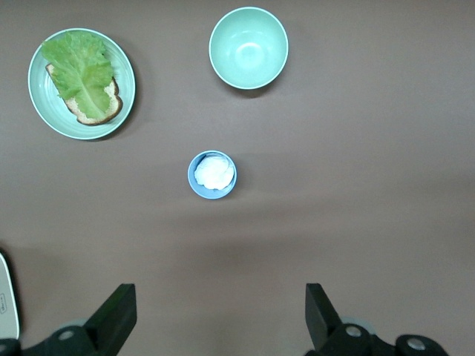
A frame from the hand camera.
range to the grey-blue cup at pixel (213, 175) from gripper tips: 40.1 centimeters
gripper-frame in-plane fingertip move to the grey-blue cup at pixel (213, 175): 4.1 centimeters left / 3.9 centimeters up
